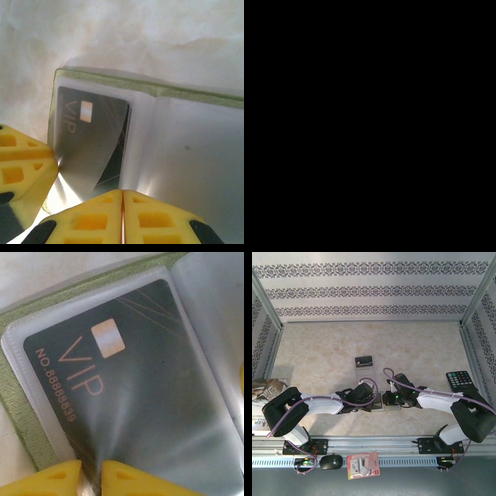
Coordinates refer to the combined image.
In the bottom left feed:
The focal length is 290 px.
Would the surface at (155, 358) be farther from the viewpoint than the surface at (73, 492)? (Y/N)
Y
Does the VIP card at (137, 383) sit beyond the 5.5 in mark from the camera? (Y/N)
N
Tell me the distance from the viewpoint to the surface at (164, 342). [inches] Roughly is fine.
4 in
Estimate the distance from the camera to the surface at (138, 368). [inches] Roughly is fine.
4 in
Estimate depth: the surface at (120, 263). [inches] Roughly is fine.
4 in
